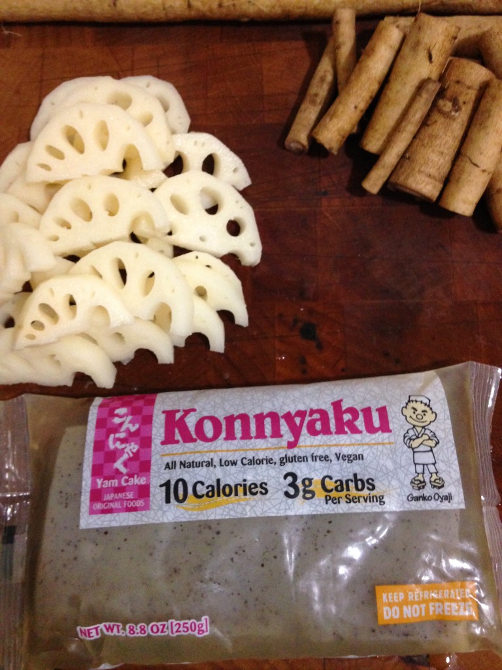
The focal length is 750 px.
- Teleop here, how wide is the pink label panel at (122, 455) so I can set the jaws?
- ~0.020 meters
- What does the product label at (270, 452) measure lengthwise?
- ~0.126 meters
- Determine the length of the pink label panel at (122, 455).
- ~0.041 meters
- How much length does the orange sticker at (427, 603) have?
- ~0.032 meters
- The orange sticker at (427, 603) or the sliced lotus root at (89, 144): which one is nearer the camera?
- the orange sticker
